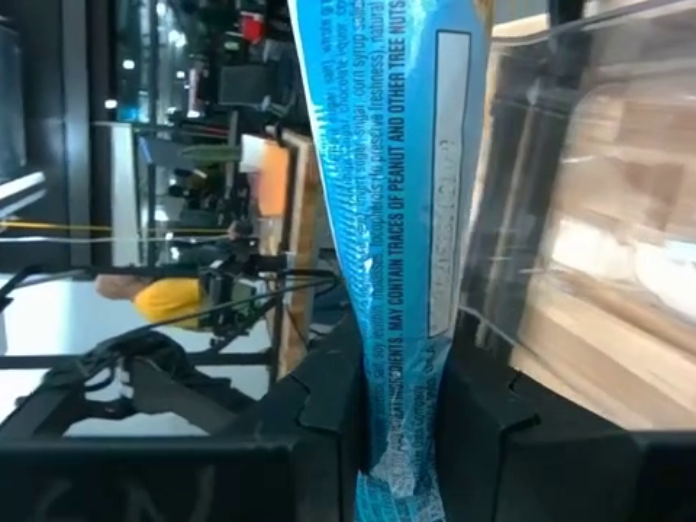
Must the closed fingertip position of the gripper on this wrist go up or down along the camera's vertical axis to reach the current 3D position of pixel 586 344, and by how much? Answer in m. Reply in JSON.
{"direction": "down", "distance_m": 0.040}

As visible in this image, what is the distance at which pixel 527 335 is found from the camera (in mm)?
383

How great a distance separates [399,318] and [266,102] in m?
5.01

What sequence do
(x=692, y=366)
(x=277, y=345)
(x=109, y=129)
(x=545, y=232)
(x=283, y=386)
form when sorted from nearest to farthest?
(x=283, y=386)
(x=692, y=366)
(x=545, y=232)
(x=277, y=345)
(x=109, y=129)

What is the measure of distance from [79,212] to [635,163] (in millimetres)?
4933

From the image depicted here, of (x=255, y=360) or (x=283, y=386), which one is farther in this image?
(x=255, y=360)

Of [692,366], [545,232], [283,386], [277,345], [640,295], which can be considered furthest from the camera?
[277,345]

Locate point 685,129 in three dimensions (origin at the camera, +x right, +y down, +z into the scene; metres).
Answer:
(0.187, -0.073, 0.256)

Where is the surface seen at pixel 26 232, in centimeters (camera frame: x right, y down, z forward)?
(-292.3, -25.8, 429.0)

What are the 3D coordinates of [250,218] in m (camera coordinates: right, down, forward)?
(-0.436, -0.192, 2.115)

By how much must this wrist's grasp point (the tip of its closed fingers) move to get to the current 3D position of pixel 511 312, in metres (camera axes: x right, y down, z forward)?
(0.125, 0.026, 0.285)

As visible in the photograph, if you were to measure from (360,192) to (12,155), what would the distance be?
4886 mm

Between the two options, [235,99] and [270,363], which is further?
[235,99]

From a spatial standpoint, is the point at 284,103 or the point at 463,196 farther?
the point at 284,103

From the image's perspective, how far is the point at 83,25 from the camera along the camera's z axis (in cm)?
412.8

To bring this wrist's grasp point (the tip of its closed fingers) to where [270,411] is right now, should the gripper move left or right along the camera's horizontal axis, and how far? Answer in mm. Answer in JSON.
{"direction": "left", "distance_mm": 22}

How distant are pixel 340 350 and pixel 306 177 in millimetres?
1309

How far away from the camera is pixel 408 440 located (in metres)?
0.08

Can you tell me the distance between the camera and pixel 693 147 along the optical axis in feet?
0.82

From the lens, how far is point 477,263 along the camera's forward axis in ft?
1.41

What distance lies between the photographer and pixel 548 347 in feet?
1.18

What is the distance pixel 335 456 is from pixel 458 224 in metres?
0.04

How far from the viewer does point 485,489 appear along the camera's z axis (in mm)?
68

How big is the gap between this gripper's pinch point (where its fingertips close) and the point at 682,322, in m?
0.23

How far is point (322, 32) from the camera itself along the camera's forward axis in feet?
0.22

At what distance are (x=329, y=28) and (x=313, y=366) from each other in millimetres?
51

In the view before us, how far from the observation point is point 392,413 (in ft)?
0.26
